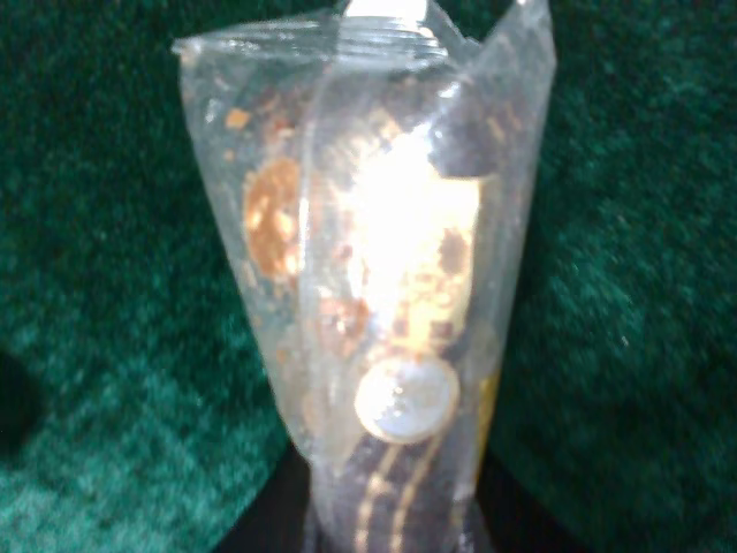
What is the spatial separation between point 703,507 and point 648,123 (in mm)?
110

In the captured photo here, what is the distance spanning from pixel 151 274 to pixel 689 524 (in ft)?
0.538

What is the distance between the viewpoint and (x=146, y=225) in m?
0.169

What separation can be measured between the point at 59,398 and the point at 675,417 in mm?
162

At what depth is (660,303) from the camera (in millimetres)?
183

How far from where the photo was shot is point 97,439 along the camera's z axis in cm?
18.2

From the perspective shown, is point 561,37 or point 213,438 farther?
point 213,438

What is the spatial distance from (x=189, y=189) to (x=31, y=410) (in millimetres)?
70

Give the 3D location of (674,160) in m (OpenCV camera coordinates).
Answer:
(0.074, -0.029, 0.173)

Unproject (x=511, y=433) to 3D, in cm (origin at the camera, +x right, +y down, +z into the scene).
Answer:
(3.8, 4.2, 19.1)

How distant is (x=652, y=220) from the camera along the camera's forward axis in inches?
6.97

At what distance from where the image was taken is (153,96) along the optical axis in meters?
0.161

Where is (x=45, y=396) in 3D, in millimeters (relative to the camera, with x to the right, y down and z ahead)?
(-82, 30, 178)

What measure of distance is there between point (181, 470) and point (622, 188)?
0.134 meters

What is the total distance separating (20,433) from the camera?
18.1 centimetres

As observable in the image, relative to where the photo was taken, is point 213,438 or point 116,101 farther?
point 213,438

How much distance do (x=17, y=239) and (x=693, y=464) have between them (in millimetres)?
186

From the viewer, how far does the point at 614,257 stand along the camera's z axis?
17.9cm

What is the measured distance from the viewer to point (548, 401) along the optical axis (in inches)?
7.45

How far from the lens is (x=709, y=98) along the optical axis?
170 mm
